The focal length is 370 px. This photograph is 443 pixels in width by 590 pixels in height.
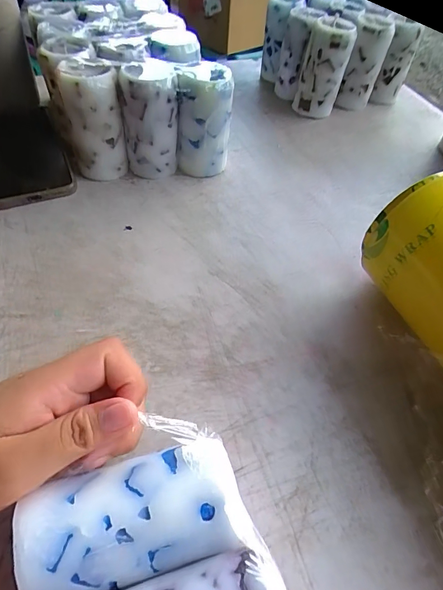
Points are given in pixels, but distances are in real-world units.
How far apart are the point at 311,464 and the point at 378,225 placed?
16.3 centimetres

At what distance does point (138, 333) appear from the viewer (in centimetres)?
27.0

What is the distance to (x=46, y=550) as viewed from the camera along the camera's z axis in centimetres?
14.6

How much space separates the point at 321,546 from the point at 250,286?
17.8 cm

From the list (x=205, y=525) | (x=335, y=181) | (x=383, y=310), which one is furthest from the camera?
(x=335, y=181)

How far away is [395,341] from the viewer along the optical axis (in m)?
0.273

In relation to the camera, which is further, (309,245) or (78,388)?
(309,245)

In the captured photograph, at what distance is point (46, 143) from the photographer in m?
0.463

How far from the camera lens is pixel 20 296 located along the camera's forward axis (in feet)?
0.928

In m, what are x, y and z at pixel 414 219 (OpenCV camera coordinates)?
(0.125, -0.048, 0.241)

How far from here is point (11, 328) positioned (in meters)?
0.267

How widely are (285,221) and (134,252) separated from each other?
14.5 cm

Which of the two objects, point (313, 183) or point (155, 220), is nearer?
point (155, 220)

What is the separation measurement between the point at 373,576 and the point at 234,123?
45.9cm

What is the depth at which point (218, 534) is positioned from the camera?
16.2 cm

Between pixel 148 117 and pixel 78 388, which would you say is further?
pixel 148 117

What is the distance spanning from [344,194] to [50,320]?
0.314 meters

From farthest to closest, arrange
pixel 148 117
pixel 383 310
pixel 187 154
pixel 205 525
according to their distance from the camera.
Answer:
pixel 187 154
pixel 148 117
pixel 383 310
pixel 205 525

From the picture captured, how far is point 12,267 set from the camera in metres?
0.300

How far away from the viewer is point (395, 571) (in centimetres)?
19.0

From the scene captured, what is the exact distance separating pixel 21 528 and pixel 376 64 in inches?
23.08

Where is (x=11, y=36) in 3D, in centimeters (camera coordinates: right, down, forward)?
(-19.6, -24.1, 35.6)

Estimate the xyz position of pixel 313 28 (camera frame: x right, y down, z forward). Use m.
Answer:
(0.112, -0.324, 0.459)
